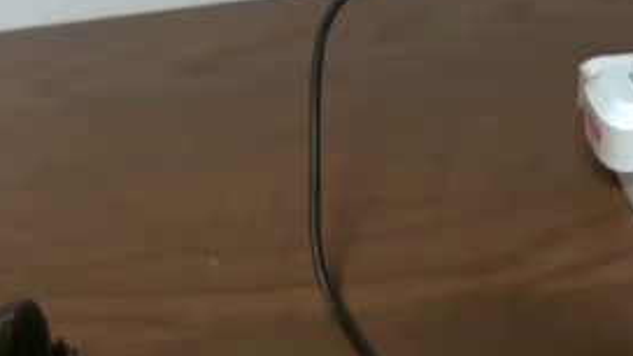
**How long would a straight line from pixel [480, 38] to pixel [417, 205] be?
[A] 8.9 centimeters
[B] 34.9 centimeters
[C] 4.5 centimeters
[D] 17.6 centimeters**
[D] 17.6 centimeters

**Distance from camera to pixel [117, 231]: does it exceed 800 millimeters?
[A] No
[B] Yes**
[A] No

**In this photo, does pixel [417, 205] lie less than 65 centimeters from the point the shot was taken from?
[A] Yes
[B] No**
[A] Yes

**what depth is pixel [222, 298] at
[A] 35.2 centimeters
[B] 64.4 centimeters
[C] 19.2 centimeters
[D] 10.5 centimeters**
[A] 35.2 centimeters

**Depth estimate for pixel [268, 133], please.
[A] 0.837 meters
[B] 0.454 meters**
[B] 0.454 meters

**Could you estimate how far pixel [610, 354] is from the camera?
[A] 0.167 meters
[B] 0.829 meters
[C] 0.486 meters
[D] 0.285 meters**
[D] 0.285 meters

